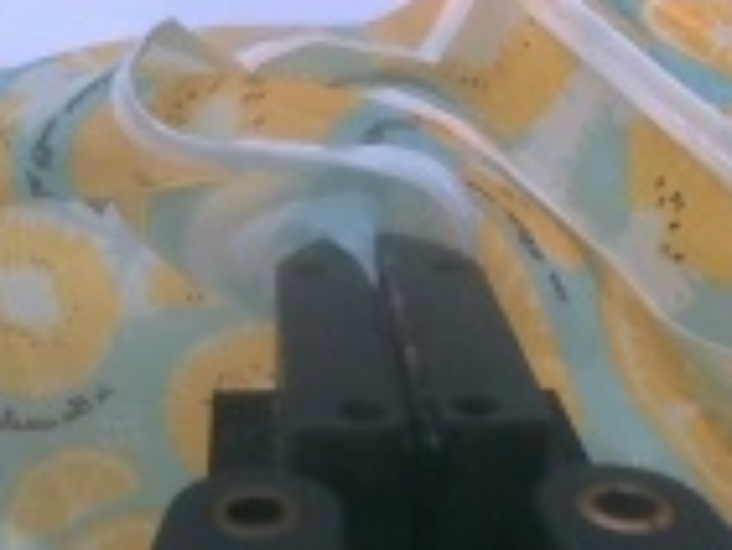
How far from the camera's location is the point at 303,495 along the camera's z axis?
7.2cm

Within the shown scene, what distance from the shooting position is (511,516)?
0.080 m

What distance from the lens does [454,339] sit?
0.303ft

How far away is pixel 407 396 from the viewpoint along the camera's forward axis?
0.086 m

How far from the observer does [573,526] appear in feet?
0.228

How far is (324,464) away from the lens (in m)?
0.080

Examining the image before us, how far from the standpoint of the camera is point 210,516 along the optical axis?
69 millimetres

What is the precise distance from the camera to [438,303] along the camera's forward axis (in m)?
0.099
